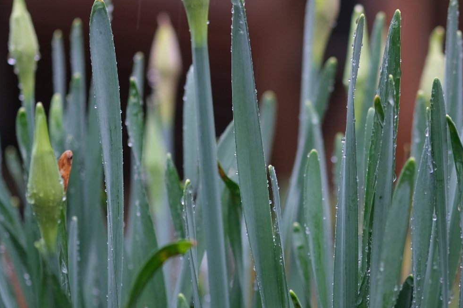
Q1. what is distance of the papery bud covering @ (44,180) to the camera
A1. approx. 504 millimeters

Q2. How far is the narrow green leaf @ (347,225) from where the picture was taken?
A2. approx. 545 millimeters

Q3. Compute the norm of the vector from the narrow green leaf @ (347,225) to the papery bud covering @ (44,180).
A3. approx. 104 millimeters

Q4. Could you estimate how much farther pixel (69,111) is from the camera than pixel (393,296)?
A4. approx. 188 millimeters

